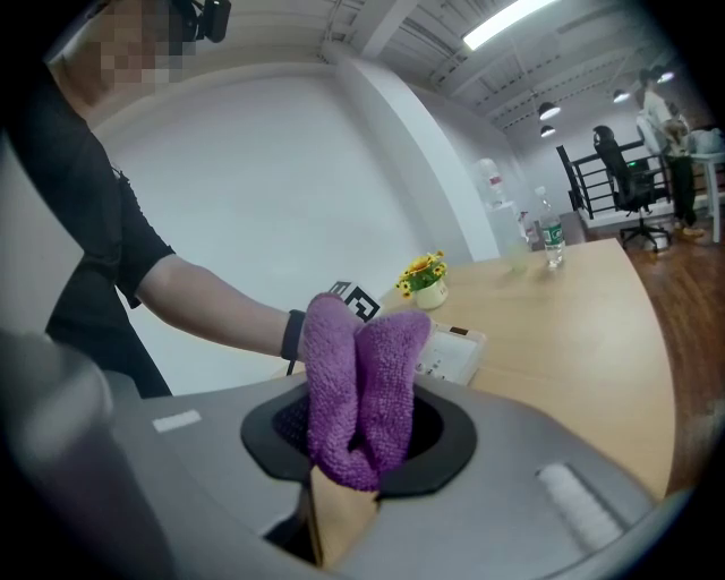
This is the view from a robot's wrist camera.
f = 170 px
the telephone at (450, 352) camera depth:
272mm
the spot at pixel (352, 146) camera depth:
968mm
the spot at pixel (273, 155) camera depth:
738mm
